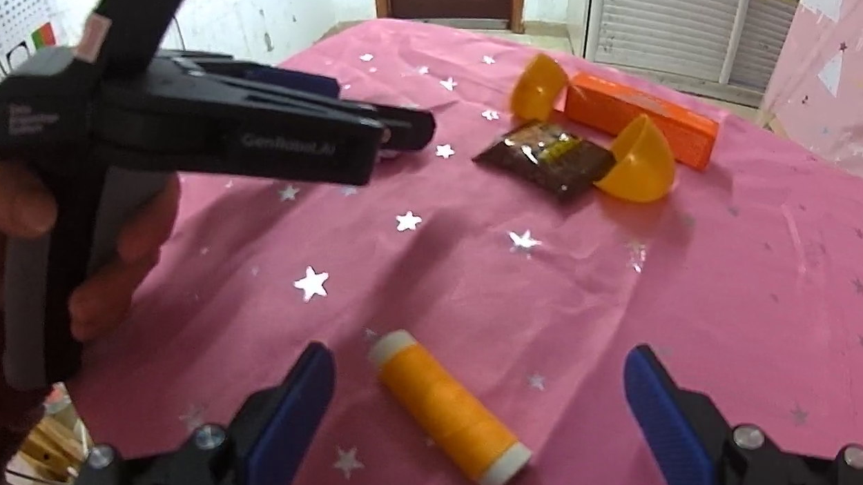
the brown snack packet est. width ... 0.053 meters.
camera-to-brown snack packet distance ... 0.203 meters.
